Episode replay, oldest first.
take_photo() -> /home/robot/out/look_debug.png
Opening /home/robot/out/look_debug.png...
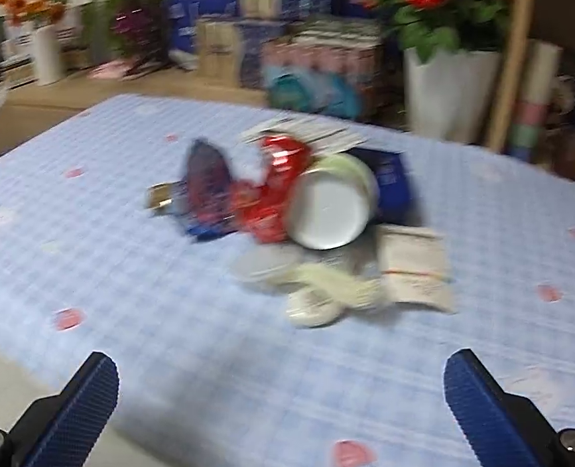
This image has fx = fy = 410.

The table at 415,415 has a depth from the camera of 25.6 cm.
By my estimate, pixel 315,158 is 37.4 cm from the camera.
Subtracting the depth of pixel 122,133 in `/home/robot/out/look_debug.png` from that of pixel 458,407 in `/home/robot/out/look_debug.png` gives -54.5 cm.
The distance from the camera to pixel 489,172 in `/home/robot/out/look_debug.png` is 56.4 cm.
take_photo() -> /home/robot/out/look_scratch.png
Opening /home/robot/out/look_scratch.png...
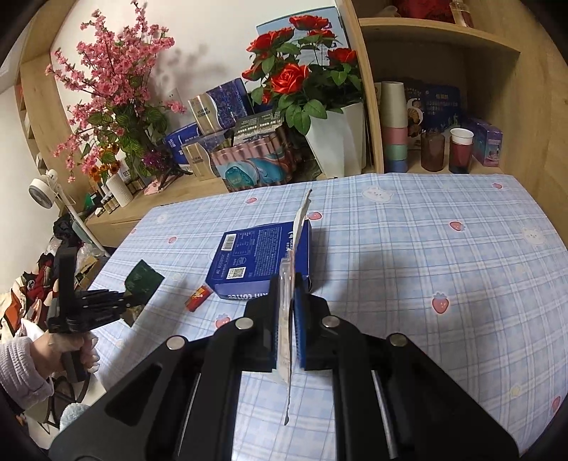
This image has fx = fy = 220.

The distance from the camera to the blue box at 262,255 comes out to 31.3 cm.
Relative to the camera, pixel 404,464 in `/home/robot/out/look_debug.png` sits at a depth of 22.6 cm.
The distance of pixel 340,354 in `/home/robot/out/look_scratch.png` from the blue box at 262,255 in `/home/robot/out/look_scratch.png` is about 25.6 cm.
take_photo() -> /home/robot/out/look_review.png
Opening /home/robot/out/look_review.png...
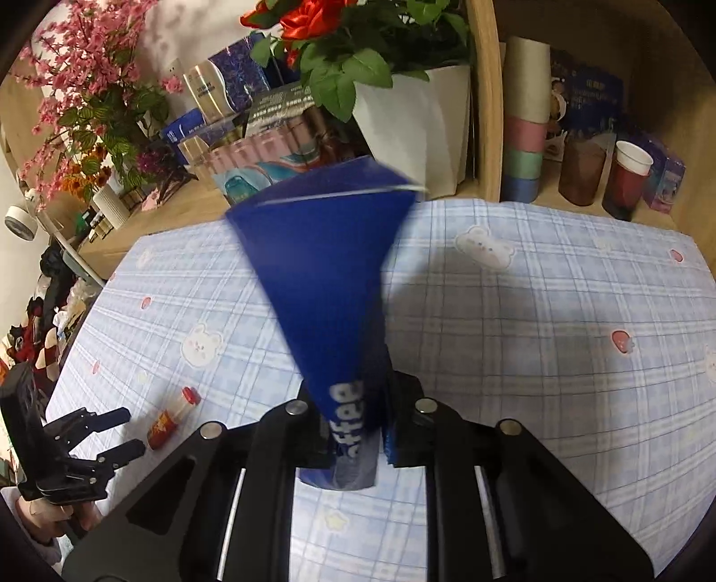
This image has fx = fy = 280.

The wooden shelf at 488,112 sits 22.2 cm from the camera.
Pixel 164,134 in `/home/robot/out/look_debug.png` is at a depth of 63.3 cm.
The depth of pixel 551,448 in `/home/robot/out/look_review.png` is 13.5 cm.
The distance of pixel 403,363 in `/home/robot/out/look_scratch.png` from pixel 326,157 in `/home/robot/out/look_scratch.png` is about 50.5 cm.
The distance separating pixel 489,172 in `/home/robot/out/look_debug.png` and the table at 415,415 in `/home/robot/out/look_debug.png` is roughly 43.6 cm.
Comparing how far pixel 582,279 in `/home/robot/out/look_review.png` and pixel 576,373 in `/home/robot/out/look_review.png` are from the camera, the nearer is pixel 576,373 in `/home/robot/out/look_review.png`.
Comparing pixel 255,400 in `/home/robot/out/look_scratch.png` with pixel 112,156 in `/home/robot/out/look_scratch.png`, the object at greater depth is pixel 112,156 in `/home/robot/out/look_scratch.png`.
